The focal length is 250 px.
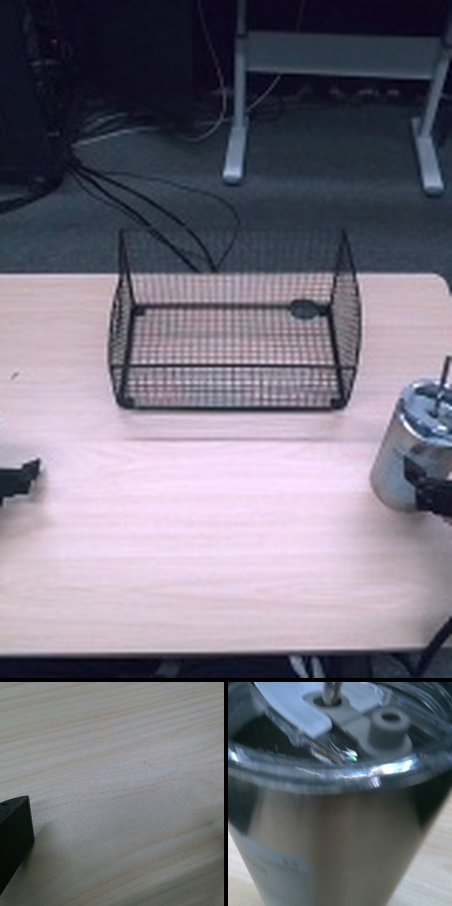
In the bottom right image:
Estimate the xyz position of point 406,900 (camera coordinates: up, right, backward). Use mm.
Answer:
(-82, 50, -199)

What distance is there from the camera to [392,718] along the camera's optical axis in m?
0.07

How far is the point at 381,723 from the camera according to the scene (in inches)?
2.60

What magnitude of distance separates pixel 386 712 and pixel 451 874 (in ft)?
0.62

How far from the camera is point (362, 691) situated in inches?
3.50

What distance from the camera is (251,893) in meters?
0.19

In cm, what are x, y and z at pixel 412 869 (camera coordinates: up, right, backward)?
(-6.3, 5.9, -21.7)

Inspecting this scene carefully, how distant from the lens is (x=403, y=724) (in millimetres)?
66

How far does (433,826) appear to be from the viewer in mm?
248

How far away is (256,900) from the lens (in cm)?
18.7

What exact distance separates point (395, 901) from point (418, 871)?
3.5 cm

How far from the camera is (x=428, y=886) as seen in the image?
208 mm

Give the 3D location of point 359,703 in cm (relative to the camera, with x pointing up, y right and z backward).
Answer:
(3.0, 0.6, -8.5)

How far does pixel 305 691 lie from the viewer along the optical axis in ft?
0.29
